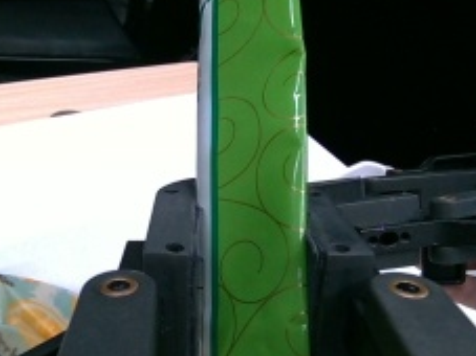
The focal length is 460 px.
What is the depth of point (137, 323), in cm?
6.6
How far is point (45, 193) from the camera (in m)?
0.347
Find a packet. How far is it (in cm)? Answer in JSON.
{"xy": [252, 179], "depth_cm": 8.8}
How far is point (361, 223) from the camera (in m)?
0.153
